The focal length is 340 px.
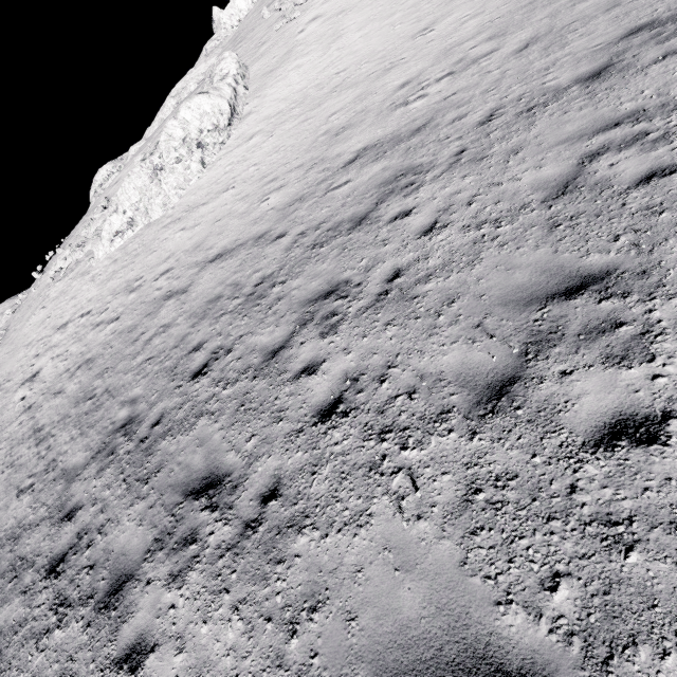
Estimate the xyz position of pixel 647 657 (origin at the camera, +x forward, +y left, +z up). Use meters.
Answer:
(2.14, -1.95, -2.01)

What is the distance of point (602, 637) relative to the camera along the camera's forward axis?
89.8 inches

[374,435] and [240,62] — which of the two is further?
[240,62]

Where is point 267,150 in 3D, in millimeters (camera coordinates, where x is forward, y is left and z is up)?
(16000, 3375, 8875)

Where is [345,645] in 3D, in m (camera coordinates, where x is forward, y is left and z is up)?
(2.97, -0.06, -2.70)

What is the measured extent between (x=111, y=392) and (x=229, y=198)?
31.6ft

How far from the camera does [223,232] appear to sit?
13.1 metres

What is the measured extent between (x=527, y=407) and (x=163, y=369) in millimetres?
8350

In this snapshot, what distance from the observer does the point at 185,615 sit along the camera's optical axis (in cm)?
396

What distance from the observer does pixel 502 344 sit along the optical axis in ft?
13.6

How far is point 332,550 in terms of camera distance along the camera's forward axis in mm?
3586

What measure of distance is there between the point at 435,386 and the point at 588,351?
1.65 metres

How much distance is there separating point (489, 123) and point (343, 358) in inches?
282

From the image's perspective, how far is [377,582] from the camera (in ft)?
10.4

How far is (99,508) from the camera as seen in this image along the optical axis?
6.37 meters

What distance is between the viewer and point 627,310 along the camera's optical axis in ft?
12.0

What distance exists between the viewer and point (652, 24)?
7598mm

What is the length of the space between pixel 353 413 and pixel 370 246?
4000mm

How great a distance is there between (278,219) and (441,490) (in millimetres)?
9914

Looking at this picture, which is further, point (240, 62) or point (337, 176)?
point (240, 62)

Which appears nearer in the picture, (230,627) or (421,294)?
(230,627)

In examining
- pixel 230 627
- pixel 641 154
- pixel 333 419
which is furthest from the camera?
pixel 641 154

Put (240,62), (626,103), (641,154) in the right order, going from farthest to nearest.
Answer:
1. (240,62)
2. (626,103)
3. (641,154)
